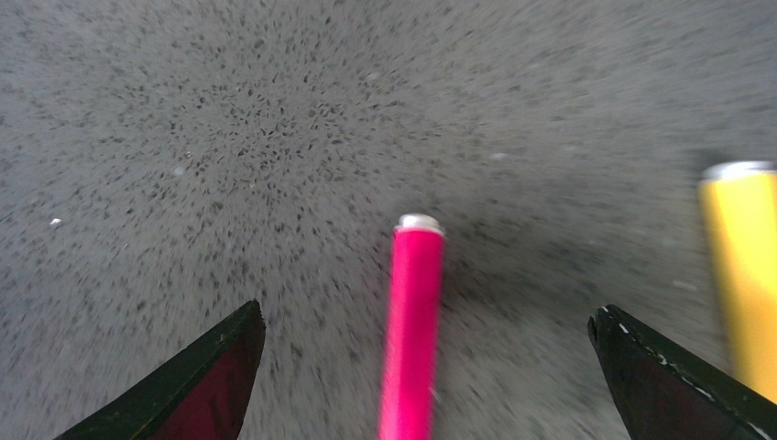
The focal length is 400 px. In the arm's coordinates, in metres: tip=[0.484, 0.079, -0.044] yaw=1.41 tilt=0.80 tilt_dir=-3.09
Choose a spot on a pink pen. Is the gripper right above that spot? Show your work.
Pink pen: pixel (410, 321)
Going straight down, the gripper lands at: (434, 314)
Offset right in the image ≈ -0.008 m
Offset up in the image ≈ -0.001 m
Image right, in the arm's axes = (cos(yaw), sin(yaw)) = (cos(1.41), sin(1.41)) = (0.160, 0.987)
Image up, in the arm's axes = (-sin(yaw), cos(yaw)) = (-0.987, 0.160)
Move = offset right · image right + offset up · image up = -0.008 · (0.160, 0.987) + (-0.001) · (-0.987, 0.160) = (0.000, -0.008) m
New position = tip + move = (0.484, 0.079) + (0.000, -0.008) = (0.484, 0.071) m
Distance to move = √(0.000² + (-0.008)²) = 0.008 m
Lined up (within 0.02 m)? 0.008 < 0.02, so yes
